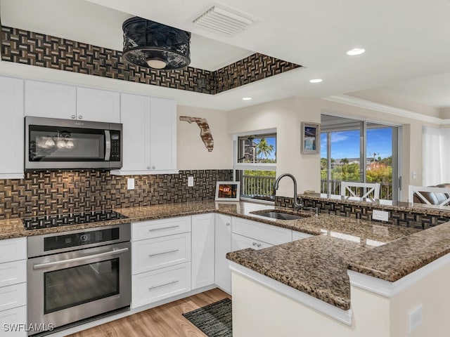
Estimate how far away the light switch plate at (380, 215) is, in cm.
250.9
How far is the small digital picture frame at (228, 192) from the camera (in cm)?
401.2
